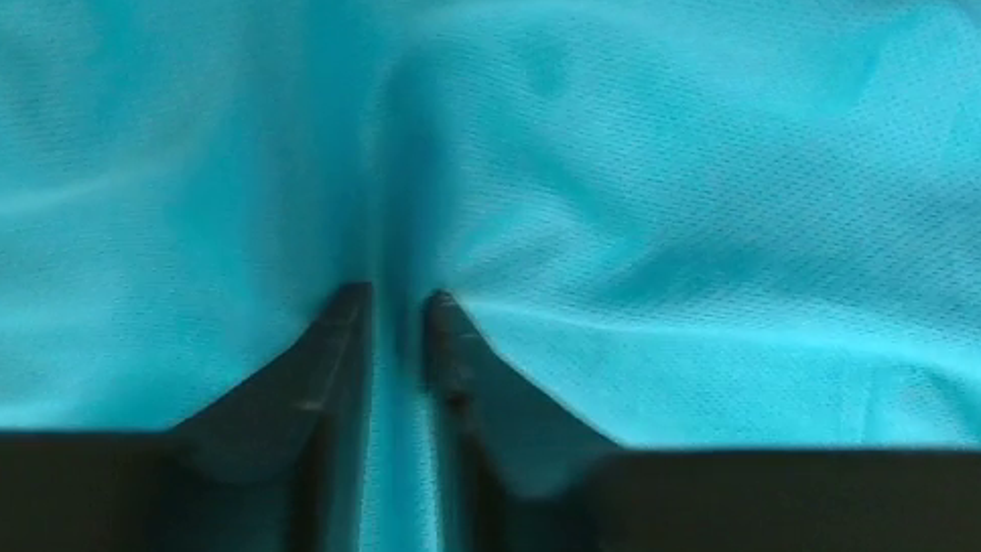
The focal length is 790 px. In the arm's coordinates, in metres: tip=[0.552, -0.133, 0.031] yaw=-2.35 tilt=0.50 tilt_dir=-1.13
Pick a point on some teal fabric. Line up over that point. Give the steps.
Teal fabric: at (181, 19)
Spot straight below the gripper: (397, 300)
Offset right in the picture ~ -0.036 m
Offset up in the picture ~ 0.052 m
Picture right, in the arm's axes = (cos(yaw), sin(yaw)) = (cos(-2.35), sin(-2.35)) = (-0.703, -0.711)
Picture up, in the arm's axes = (-sin(yaw), cos(yaw)) = (0.711, -0.703)
Move = offset right * picture right + offset up * picture up = -0.036 * (-0.703, -0.711) + 0.052 * (0.711, -0.703) = (0.062, -0.011) m
Goal = tip + move = (0.552, -0.133) + (0.062, -0.011) = (0.614, -0.144) m
Distance to move = sqrt(0.062**2 + (-0.011)**2) = 0.063 m
Lined up already (within 0.02 m)? 0.063 >= 0.02, so no
